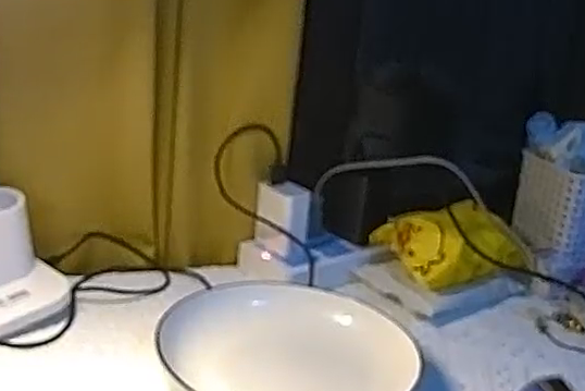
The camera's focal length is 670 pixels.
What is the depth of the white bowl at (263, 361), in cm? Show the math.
Physical size ~ 17.2 cm
Edges: (159, 357), (422, 370)
Apparent size = sqrt((422 - 159)**2 + (370 - 357)**2) = 263 px
Distance from the camera = focal length * physical size / apparent size = 670 * 17.2 / 263 = 43.8 cm
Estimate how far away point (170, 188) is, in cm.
57.4
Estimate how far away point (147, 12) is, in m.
0.47
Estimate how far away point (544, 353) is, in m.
0.49
